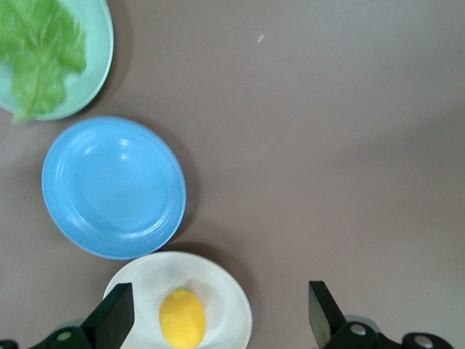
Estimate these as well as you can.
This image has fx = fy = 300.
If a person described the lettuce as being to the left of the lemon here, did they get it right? yes
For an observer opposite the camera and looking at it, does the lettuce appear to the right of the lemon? yes
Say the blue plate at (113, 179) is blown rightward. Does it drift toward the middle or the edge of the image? the middle
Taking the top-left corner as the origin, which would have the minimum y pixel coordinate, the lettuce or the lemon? the lettuce
